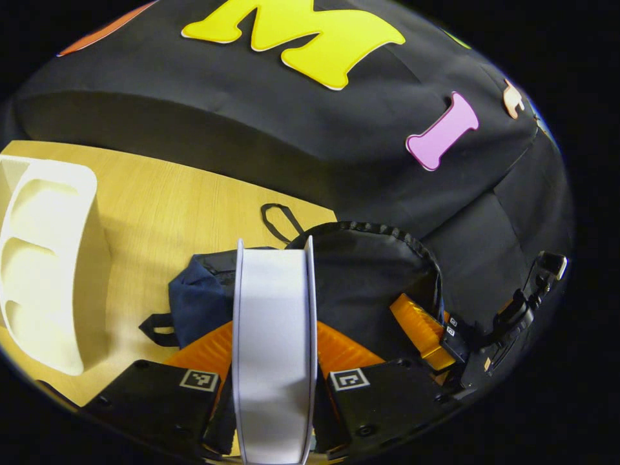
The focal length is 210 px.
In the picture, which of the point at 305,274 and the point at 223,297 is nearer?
the point at 305,274

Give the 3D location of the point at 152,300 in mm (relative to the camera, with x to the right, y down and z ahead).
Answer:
(-236, 120, 232)

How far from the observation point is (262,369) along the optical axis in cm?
8.5

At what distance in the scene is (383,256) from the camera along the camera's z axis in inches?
7.42

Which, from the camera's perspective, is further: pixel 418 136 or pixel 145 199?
pixel 418 136

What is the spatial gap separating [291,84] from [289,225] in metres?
0.389

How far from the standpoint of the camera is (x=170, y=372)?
0.171ft

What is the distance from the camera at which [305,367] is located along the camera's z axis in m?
0.088

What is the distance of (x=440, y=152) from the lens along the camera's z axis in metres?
0.478

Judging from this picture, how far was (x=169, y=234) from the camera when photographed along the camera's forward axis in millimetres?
311

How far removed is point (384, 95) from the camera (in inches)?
13.55

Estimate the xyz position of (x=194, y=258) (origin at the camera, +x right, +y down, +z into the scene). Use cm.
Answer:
(-18.0, 4.7, 28.8)

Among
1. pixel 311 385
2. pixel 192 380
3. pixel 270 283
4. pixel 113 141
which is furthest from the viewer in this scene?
pixel 113 141

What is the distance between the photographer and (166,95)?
9.21 inches

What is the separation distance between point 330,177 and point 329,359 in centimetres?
53.3

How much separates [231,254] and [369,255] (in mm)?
243

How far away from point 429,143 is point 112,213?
0.758m

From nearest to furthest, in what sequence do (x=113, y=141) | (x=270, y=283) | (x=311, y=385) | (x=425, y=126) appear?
(x=311, y=385), (x=270, y=283), (x=113, y=141), (x=425, y=126)

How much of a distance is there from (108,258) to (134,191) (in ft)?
0.598

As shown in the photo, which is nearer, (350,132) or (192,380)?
(192,380)

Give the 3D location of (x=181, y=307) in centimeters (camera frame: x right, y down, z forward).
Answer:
(-18.3, 12.7, 24.1)

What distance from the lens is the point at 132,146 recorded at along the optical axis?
30.2cm

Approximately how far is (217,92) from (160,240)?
1.102 feet
